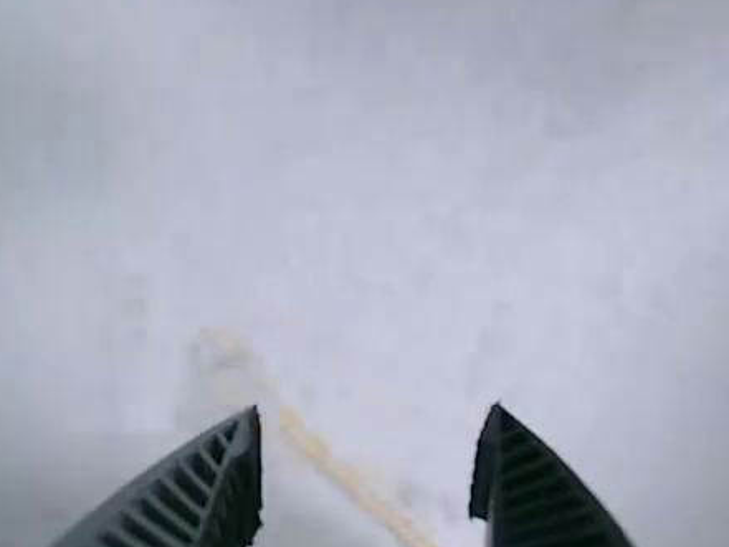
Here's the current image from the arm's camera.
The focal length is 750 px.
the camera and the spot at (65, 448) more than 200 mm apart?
Yes
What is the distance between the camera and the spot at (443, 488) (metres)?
Roughly 0.262 m
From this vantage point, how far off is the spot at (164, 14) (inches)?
Roughly 8.2 in
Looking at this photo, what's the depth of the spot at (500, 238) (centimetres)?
Roughly 23.7 cm
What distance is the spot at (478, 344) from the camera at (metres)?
Roughly 0.247 m
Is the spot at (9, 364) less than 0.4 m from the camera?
Yes
